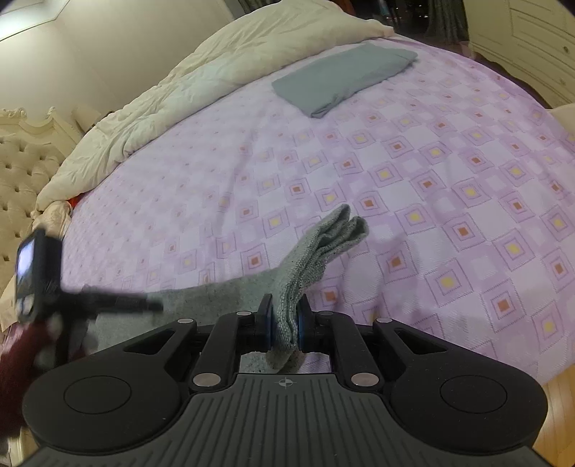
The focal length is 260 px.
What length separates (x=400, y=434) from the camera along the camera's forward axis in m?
0.039

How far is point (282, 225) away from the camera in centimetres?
33.1

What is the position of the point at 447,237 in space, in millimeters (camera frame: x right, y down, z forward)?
(162, -4, 234)

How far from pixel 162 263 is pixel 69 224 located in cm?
81.8

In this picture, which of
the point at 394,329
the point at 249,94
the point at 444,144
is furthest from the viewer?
the point at 249,94

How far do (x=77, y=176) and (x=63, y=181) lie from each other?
3.14 inches

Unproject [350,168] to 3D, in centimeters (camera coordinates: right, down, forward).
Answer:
(8.5, -9.7, 33.6)

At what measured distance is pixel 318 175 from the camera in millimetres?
354

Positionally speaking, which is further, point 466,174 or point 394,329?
point 466,174

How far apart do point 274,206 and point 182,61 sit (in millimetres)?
1072

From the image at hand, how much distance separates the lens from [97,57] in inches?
49.17

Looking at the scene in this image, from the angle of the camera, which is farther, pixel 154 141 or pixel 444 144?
pixel 154 141

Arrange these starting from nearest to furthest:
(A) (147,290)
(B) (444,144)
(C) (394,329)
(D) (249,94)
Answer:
1. (C) (394,329)
2. (B) (444,144)
3. (A) (147,290)
4. (D) (249,94)

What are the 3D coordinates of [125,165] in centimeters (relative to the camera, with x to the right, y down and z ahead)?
(-59.6, -28.6, 84.0)

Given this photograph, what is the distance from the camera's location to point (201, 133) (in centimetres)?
64.3

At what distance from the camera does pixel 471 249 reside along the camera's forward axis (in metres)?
0.216

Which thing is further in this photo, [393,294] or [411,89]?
[411,89]

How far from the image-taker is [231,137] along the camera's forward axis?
1.776ft

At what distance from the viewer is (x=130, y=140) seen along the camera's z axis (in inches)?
33.25

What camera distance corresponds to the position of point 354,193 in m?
0.311

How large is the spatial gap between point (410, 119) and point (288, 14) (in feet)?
2.831

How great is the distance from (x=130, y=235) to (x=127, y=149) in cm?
56.5

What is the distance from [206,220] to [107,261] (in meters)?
0.292
